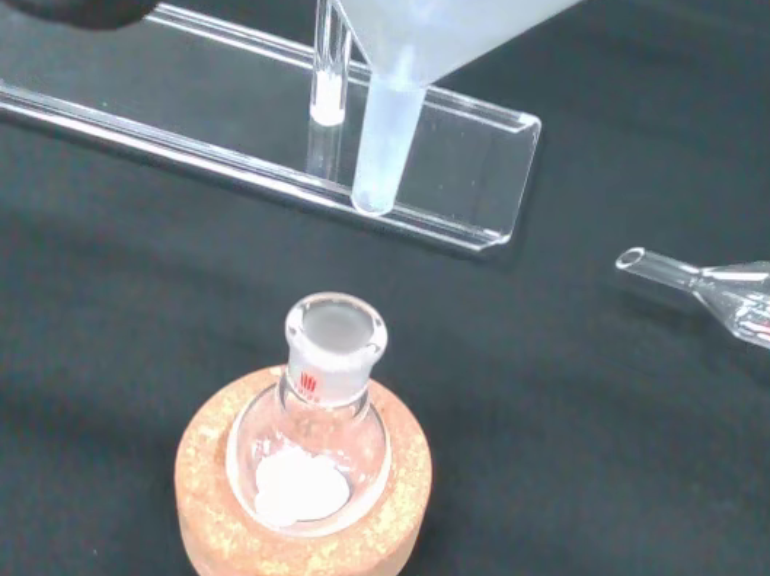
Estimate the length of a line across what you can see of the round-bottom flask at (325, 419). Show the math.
Physical span ≈ 4.3 cm
Opposite edges: (265, 389), (390, 452)
Span in pixels = √((390 - 265)² + (452 - 389)²) = 140 px
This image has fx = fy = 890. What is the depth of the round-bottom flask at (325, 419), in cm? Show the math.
Depth = focal length × physical span / span in pixels = 890 × 4.3 / 140 = 27.3 cm
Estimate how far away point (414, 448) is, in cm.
29.1
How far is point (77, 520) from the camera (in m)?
0.283
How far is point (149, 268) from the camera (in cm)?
35.1
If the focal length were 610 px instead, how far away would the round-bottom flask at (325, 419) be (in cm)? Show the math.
Depth = focal length × physical span / span in pixels = 610 × 4.3 / 140 = 18.7 cm
